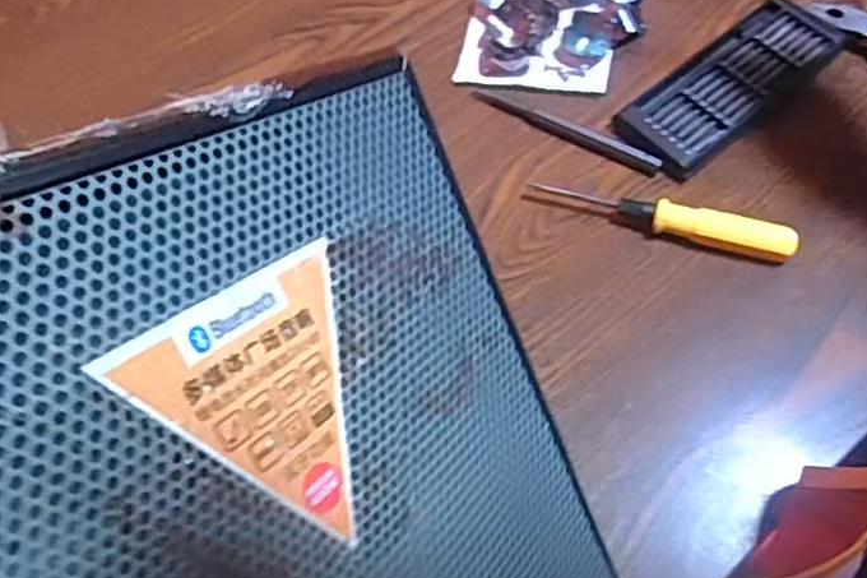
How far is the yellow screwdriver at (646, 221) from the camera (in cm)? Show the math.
Opposite edges: (526, 187), (798, 249)
Physical span across the view ~ 16.9 cm
Apparent span = sqrt((798 - 526)**2 + (249 - 187)**2) = 279 px
Focal length ~ 740 px
Depth = focal length * physical span / apparent span = 740 * 16.9 / 279 = 44.8 cm
